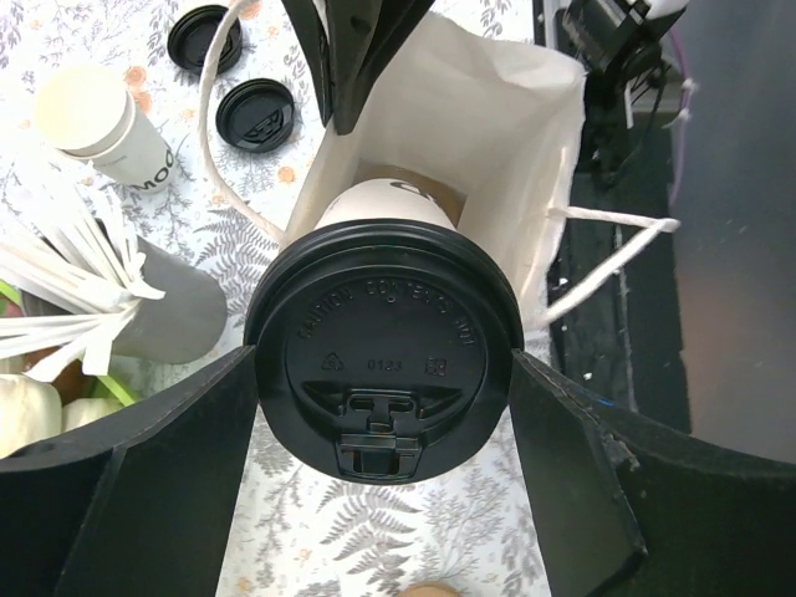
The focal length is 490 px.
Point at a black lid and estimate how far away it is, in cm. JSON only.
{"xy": [382, 322], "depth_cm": 14.0}
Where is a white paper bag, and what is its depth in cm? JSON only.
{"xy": [479, 115], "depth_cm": 31.1}
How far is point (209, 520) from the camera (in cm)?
10.6
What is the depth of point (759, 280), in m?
0.490
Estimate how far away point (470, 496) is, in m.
0.469
